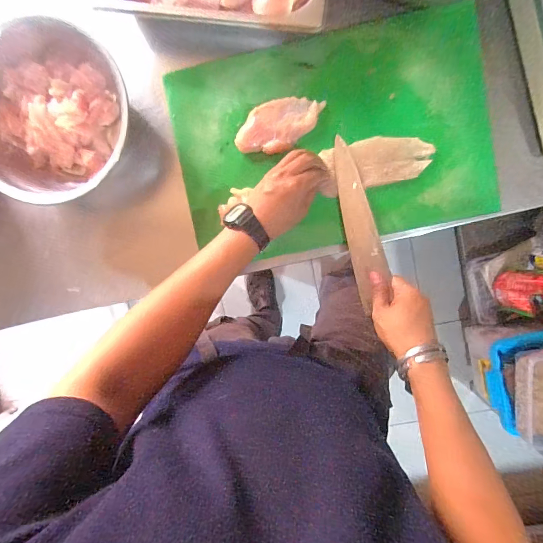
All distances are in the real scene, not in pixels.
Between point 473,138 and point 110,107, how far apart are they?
0.533 meters

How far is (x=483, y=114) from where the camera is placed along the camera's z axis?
48.6cm

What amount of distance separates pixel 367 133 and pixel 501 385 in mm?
914

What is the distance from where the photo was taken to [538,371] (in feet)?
3.033

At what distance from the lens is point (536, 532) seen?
1269 millimetres

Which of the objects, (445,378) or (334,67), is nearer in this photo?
(445,378)

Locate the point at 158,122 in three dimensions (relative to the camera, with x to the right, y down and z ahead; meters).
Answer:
(-0.179, -0.236, 0.550)

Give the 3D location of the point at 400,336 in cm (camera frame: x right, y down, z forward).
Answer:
(16.5, 8.3, 44.5)

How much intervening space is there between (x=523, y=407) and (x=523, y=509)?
2.220 ft

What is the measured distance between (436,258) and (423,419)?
1.026m

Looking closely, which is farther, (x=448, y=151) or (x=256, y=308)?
(x=256, y=308)

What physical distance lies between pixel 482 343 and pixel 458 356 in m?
0.213

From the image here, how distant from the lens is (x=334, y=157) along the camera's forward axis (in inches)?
19.95

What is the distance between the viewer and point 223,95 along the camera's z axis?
1.701ft

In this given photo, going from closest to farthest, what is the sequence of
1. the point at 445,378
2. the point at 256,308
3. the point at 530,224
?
the point at 445,378 < the point at 530,224 < the point at 256,308

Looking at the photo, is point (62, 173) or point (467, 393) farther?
point (467, 393)

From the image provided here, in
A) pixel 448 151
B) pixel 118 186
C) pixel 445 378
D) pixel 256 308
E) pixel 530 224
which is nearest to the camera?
pixel 445 378

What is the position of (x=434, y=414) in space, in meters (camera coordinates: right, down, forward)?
(0.193, 0.170, 0.413)

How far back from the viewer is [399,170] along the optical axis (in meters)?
0.503

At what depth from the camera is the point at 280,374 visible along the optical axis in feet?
1.576

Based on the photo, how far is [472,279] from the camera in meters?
1.186

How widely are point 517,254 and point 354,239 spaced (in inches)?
35.28

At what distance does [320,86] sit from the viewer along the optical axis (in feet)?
1.659
